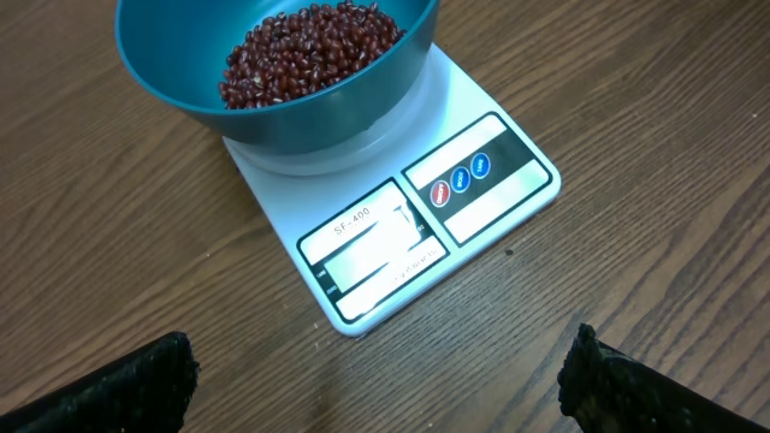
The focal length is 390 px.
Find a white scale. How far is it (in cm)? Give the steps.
Position in the image: (389, 205)
Opposite edges: (283, 243), (502, 109)
Span in the image = sqrt((502 - 283)^2 + (243 - 109)^2) = 257 px
Physical span: about 15.2 cm
Distance from the camera = focal length * physical span / span in the image = 390 * 15.2 / 257 = 23.1 cm
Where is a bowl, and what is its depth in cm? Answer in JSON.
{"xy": [177, 35], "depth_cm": 22.6}
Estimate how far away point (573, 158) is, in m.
0.239
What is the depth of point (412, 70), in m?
0.191
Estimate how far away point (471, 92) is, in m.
0.242
